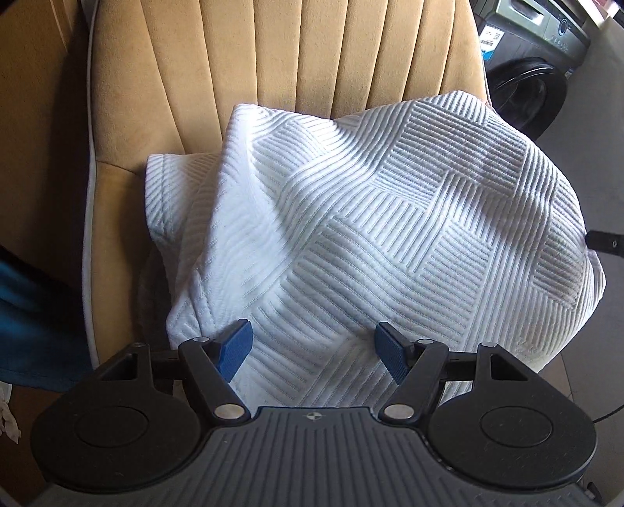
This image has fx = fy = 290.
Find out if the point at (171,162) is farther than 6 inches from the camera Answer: Yes.
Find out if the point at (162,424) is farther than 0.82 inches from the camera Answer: Yes.
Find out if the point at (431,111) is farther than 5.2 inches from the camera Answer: Yes.
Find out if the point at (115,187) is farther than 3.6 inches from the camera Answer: Yes.
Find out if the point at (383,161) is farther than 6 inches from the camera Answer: Yes.
